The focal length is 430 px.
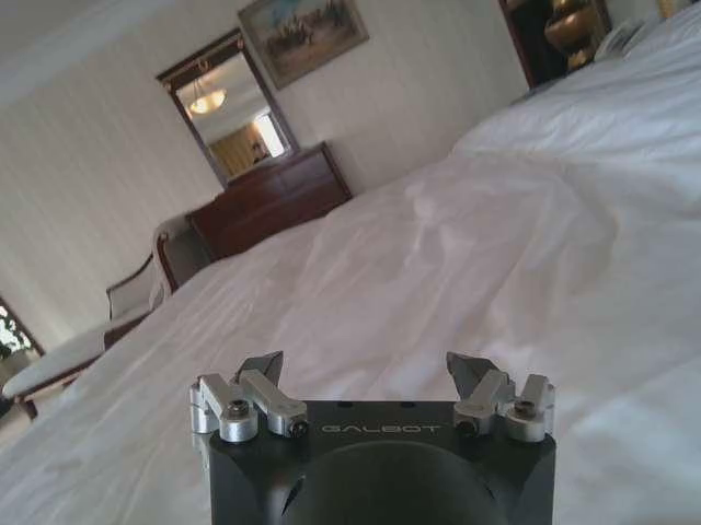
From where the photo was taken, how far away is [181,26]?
10.439ft

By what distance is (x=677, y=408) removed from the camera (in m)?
0.232

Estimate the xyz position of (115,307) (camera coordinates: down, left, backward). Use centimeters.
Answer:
(36.7, 199.7, -370.3)

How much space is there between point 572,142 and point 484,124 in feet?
1.929

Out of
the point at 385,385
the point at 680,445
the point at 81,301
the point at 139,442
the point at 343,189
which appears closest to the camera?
the point at 680,445

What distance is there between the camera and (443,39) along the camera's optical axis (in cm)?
317.6

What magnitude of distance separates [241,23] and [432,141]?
168.5 cm

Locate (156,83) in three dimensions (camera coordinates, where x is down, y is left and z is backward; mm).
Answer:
(-1413, 1468, -3298)

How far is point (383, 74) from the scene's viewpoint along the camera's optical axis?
3256 millimetres

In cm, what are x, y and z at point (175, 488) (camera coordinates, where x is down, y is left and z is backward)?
(20.8, 15.9, -39.8)

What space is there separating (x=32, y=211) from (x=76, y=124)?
86.4cm

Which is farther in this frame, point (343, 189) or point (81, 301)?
point (81, 301)

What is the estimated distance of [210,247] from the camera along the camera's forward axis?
3.199 metres

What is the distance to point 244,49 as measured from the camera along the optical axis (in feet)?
10.452

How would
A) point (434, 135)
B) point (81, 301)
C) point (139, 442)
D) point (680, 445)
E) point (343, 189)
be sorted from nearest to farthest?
point (680, 445), point (139, 442), point (343, 189), point (434, 135), point (81, 301)

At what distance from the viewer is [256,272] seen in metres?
1.118

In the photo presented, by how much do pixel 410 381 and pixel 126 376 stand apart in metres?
0.649

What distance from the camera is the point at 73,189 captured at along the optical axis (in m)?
3.543

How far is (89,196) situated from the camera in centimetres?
355.7

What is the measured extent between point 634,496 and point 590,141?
0.671 meters

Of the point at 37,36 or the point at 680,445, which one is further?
the point at 37,36

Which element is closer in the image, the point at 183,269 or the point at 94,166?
the point at 183,269

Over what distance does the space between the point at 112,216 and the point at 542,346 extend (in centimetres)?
392.9
